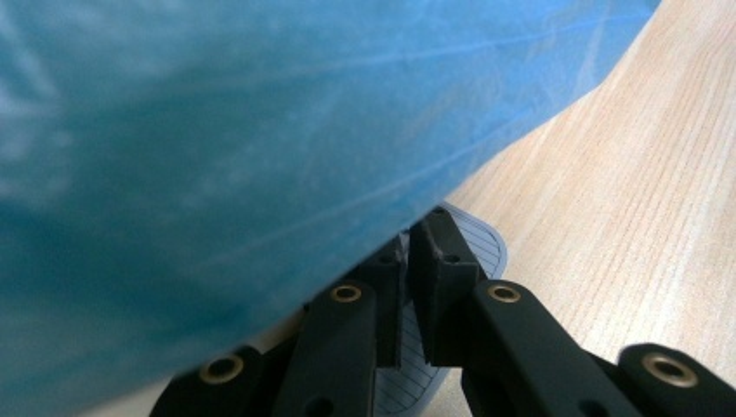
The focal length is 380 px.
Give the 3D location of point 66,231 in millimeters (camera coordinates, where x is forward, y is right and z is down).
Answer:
(76, -61, 5)

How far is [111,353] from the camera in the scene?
8.1 cm

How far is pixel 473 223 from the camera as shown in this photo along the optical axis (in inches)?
5.08

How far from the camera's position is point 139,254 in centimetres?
7.9

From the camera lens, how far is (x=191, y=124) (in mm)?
82

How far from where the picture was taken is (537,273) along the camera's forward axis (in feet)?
0.396

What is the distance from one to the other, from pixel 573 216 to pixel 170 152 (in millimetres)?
127

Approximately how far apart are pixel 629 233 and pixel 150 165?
14.4cm

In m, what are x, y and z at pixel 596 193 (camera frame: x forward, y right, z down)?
(0.138, 0.084, -0.006)

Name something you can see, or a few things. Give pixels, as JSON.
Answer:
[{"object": "grey ribbed pedal", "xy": [476, 237]}]

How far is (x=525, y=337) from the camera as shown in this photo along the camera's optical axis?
0.055m

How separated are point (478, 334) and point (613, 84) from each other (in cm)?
16.7

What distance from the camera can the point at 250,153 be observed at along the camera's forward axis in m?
0.082

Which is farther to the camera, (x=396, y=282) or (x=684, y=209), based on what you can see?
(x=684, y=209)

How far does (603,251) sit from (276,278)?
4.17 inches

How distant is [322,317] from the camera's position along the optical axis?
0.206 ft
